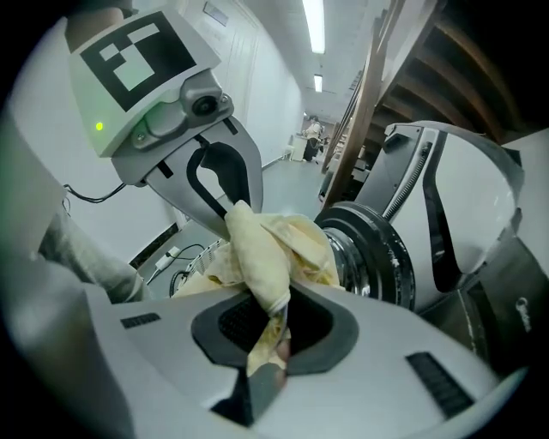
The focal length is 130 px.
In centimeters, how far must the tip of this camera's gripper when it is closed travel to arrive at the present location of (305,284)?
3.1

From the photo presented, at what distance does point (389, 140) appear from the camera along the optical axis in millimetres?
432

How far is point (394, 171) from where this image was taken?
43.7cm

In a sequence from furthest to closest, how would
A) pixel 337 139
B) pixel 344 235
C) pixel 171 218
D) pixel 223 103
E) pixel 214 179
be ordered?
1. pixel 337 139
2. pixel 214 179
3. pixel 171 218
4. pixel 344 235
5. pixel 223 103

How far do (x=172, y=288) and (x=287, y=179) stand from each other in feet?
7.872

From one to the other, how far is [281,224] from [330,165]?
1.777 metres

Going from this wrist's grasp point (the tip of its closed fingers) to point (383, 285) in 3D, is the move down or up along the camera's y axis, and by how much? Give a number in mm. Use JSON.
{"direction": "down", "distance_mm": 76}

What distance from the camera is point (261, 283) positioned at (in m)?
0.085

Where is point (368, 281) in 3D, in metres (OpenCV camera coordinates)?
(0.179, 0.132, 0.215)

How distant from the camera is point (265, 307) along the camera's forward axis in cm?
8.0

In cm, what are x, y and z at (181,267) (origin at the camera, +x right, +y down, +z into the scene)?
(-64.8, 33.4, 70.1)

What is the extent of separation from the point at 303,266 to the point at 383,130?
1.736 meters

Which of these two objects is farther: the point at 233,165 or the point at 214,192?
the point at 214,192

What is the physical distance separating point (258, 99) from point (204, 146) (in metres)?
2.119

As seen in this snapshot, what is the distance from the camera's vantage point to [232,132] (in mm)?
96

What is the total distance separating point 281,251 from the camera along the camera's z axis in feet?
0.342

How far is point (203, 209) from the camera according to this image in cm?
9.5

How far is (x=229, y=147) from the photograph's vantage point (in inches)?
3.87

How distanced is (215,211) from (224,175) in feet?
0.149

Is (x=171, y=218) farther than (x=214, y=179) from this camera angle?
No

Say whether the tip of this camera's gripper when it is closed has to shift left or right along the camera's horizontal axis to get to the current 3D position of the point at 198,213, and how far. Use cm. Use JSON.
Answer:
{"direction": "left", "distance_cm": 5.7}

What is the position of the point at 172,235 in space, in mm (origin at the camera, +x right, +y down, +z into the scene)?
(-877, 156, 880)

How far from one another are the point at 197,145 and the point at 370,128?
5.634 feet

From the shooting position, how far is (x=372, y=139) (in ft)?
3.969

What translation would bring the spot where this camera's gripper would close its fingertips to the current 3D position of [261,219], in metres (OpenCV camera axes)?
(-0.009, -0.051, 0.007)

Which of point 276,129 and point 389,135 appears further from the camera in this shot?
point 276,129

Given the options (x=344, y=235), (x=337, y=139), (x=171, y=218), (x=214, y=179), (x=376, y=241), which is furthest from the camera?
(x=337, y=139)
